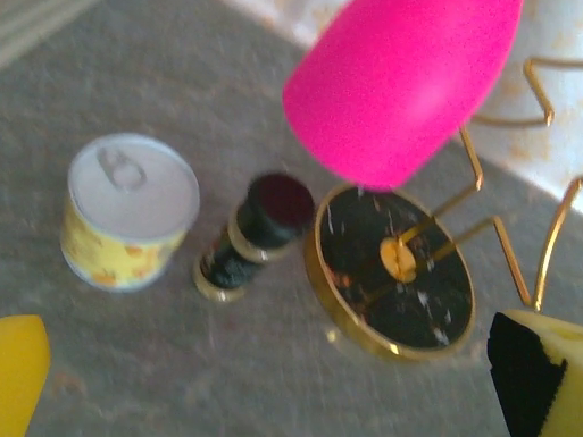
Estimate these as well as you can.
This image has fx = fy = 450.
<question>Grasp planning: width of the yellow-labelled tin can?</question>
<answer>72 mm</answer>
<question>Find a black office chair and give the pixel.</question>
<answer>This photo doesn't show any black office chair.</answer>
